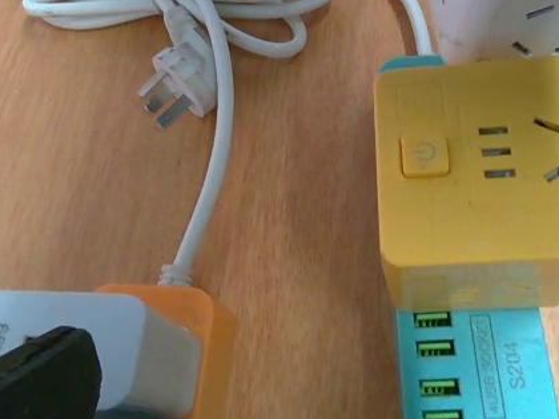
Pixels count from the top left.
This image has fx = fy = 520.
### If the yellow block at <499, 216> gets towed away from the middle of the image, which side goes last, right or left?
Left

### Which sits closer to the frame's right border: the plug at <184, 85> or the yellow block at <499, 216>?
The yellow block

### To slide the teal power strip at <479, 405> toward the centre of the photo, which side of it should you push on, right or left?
Right

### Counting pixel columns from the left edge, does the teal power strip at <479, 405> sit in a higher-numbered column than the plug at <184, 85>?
Yes

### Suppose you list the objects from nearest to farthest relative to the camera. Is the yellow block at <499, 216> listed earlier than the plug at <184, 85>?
Yes

